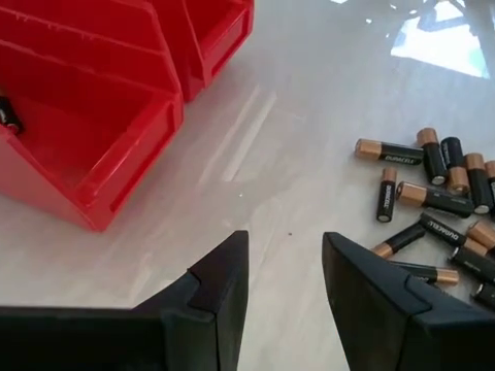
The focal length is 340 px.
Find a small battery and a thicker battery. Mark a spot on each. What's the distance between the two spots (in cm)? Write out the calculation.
Small battery: at (418, 196), depth: about 22.6 cm
Thicker battery: at (474, 163), depth: about 24.5 cm
Difference across the image: about 5.8 cm
Depth difference = 24.5 - 22.6 = 1.9 cm
Total distance = sqrt(difference across the image^2 + depth difference^2) = sqrt(5.8^2 + 1.9^2) = 6.1 cm
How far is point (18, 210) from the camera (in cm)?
21.3
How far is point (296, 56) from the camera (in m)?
0.328
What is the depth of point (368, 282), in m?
0.070
